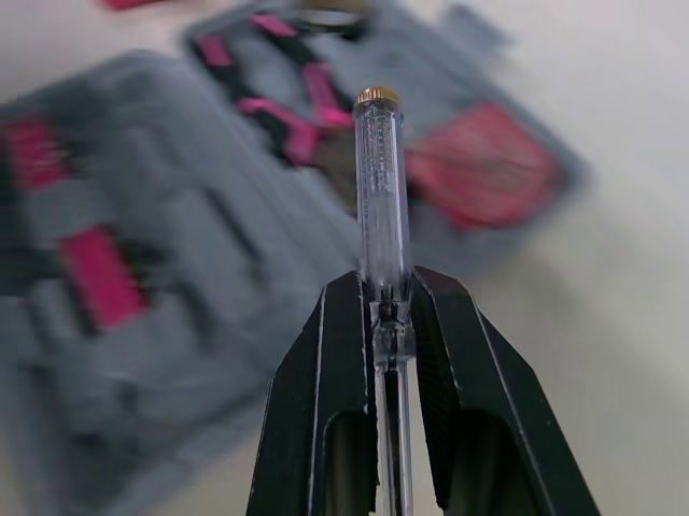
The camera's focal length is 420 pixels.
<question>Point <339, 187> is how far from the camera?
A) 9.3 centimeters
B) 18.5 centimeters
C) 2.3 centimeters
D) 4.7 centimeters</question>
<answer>B</answer>
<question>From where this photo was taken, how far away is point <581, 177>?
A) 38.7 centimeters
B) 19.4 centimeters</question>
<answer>B</answer>
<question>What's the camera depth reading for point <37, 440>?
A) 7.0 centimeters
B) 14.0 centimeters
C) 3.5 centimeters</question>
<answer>B</answer>
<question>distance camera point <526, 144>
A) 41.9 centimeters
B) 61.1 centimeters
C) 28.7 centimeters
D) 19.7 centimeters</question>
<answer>D</answer>
